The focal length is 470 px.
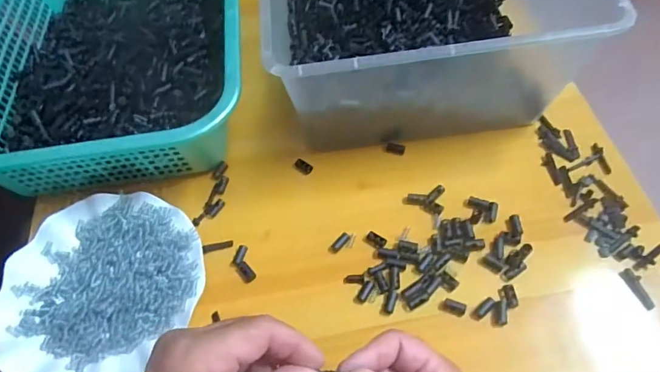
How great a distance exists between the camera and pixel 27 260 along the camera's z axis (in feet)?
1.403

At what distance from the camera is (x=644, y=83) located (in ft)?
4.986

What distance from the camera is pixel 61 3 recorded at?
0.631 meters

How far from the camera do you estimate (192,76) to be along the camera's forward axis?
497 millimetres

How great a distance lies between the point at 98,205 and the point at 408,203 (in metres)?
0.303

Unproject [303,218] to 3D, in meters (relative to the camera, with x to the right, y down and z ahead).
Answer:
(-0.026, 0.032, 0.457)

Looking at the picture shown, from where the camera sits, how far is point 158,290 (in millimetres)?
399

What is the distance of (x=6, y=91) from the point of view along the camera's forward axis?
51.4cm

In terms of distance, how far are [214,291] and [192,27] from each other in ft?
1.034

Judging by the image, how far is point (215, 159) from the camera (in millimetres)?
485

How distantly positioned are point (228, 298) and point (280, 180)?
13.1 centimetres

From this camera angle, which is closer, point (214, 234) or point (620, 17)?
point (620, 17)

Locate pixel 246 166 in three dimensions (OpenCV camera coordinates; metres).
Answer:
(-0.089, -0.020, 0.491)

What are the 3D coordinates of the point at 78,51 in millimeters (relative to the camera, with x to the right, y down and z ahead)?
(-292, -155, 532)

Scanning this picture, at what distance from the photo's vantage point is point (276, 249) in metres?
0.441

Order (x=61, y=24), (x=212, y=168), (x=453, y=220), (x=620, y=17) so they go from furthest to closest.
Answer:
(x=61, y=24), (x=212, y=168), (x=453, y=220), (x=620, y=17)

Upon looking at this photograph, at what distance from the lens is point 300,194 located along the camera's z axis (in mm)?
472

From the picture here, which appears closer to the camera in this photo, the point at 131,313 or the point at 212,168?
the point at 131,313

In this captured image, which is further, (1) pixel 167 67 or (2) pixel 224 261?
(1) pixel 167 67

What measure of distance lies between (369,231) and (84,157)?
0.272 m

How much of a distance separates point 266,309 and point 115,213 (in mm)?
177

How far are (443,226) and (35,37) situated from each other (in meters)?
0.548

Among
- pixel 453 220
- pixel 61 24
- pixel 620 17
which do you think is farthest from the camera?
pixel 61 24
